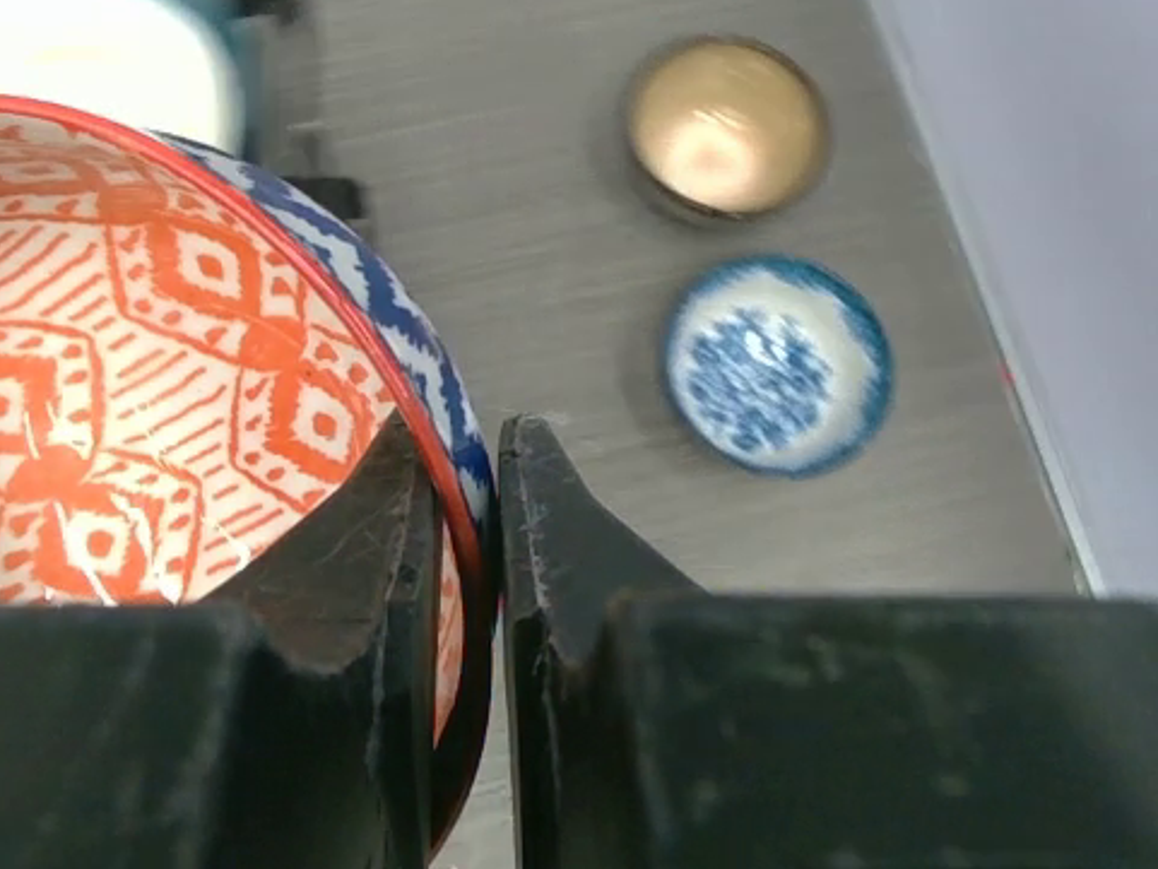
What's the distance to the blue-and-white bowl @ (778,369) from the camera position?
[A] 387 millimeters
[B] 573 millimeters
B
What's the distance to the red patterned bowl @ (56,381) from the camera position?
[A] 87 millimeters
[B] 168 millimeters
B
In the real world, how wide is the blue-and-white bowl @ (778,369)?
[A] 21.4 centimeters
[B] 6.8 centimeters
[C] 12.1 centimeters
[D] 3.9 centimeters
C
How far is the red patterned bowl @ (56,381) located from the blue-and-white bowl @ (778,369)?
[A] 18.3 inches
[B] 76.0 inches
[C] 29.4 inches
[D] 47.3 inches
A
